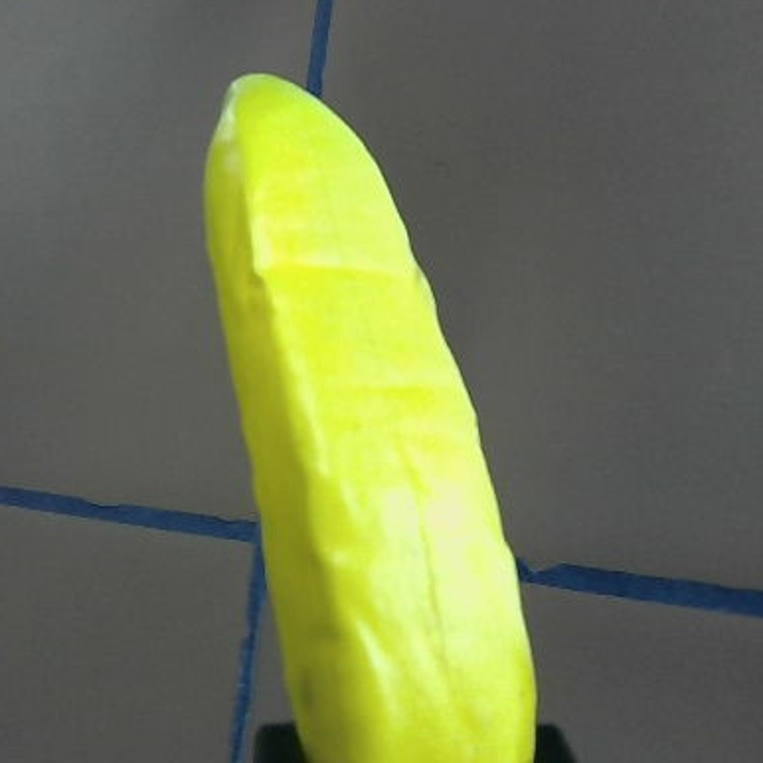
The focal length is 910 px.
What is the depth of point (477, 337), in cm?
41.9
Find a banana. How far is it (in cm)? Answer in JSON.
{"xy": [392, 576], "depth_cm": 12.6}
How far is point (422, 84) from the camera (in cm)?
46.5
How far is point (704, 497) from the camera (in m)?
0.36
